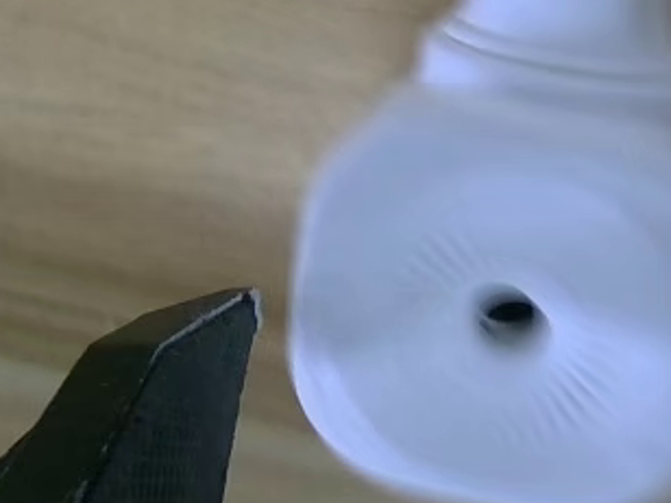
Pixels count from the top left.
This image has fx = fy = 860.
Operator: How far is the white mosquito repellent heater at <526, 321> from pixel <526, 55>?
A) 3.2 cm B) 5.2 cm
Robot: A) 3.2 cm
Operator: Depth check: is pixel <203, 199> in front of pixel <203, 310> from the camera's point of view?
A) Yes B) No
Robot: B) No
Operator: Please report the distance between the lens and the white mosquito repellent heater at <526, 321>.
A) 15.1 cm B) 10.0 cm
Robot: B) 10.0 cm
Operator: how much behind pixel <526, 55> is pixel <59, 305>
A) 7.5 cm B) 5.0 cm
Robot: A) 7.5 cm
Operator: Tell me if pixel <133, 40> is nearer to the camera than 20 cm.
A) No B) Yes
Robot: B) Yes
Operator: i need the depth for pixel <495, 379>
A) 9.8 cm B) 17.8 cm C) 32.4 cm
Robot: A) 9.8 cm
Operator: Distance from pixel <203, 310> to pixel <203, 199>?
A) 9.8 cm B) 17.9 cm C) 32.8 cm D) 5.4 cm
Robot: D) 5.4 cm
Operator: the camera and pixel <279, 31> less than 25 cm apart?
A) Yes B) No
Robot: A) Yes
